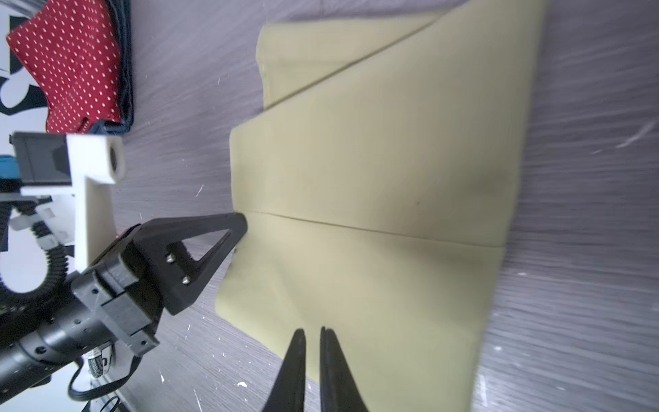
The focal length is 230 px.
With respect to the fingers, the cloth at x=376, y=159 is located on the right.
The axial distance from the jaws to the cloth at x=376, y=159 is 0.086 meters.
